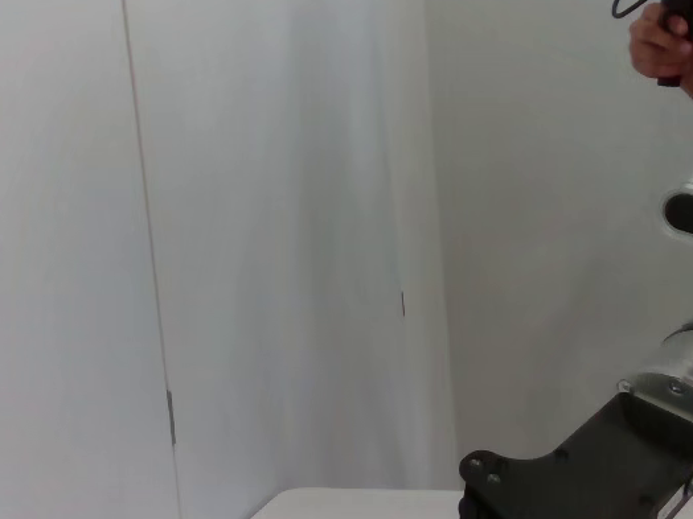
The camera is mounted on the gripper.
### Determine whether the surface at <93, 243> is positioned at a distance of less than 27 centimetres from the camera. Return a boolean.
false

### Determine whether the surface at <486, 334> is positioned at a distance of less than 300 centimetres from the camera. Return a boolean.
true

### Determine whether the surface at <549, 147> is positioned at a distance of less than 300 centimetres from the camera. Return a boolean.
true

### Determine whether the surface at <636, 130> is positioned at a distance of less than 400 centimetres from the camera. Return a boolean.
true

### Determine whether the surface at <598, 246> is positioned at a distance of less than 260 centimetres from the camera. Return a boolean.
true

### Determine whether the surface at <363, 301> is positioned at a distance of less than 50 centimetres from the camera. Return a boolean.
false

